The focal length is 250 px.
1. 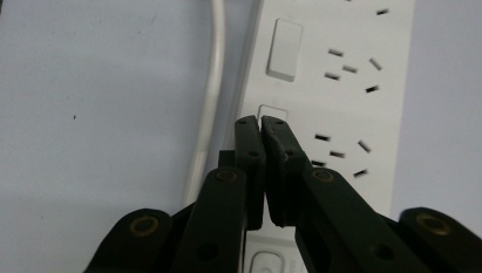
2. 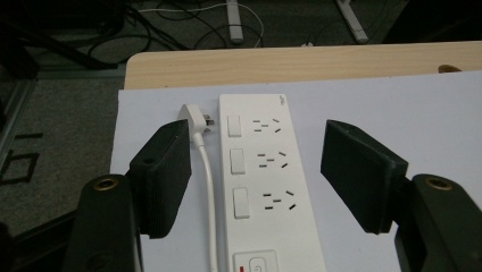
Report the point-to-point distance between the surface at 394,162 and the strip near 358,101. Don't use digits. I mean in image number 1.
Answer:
four centimetres
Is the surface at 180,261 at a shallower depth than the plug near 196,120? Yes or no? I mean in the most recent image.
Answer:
yes
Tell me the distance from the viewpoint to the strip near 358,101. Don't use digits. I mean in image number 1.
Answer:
thirteen centimetres
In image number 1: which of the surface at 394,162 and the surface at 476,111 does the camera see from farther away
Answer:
the surface at 476,111
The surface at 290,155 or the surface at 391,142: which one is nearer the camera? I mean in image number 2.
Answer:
the surface at 290,155
